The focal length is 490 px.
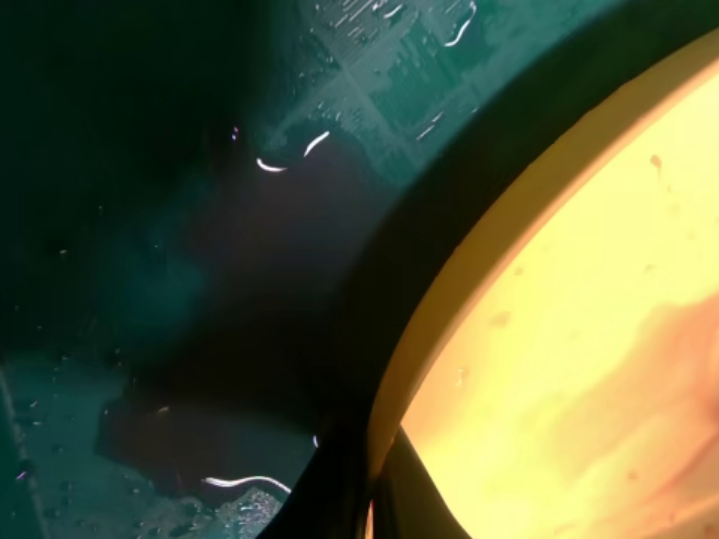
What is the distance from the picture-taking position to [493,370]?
0.099m

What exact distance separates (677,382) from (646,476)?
0.037 m

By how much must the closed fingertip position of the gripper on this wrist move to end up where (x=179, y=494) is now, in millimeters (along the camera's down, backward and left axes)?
(11, -2, 36)

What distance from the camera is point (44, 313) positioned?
0.070 meters

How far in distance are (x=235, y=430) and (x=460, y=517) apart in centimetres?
6.4

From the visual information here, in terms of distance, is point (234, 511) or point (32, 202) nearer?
point (32, 202)

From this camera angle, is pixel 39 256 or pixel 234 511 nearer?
pixel 39 256

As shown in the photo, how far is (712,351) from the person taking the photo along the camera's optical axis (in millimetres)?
119

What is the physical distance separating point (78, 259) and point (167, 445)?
40 mm

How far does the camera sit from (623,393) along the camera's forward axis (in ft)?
0.383

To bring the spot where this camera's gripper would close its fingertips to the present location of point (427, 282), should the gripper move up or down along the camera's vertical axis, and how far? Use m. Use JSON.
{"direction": "up", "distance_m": 0.032}

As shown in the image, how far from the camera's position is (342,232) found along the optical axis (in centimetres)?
7.7

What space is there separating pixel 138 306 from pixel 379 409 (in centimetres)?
4.7

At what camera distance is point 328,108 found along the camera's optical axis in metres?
0.066

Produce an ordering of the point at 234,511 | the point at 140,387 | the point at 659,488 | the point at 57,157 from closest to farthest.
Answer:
the point at 57,157
the point at 140,387
the point at 234,511
the point at 659,488

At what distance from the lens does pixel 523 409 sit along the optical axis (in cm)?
10.9

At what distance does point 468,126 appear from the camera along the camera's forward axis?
7.3cm

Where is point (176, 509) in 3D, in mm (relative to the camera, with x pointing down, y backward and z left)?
(49, -99, 37)

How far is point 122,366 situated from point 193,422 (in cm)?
1.8

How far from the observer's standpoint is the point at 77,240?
0.067 meters

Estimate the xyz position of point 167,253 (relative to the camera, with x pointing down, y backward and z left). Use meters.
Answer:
(-0.002, -0.071, 0.028)

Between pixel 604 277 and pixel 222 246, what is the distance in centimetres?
7.2

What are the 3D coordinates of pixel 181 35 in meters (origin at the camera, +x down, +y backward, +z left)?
(-0.028, -0.058, 0.021)

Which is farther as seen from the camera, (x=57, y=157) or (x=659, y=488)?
(x=659, y=488)

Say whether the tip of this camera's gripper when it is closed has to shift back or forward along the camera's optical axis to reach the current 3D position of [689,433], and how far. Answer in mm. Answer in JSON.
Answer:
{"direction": "forward", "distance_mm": 40}

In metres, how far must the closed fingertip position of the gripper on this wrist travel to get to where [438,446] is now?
0.020

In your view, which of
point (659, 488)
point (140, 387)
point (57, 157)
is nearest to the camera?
point (57, 157)
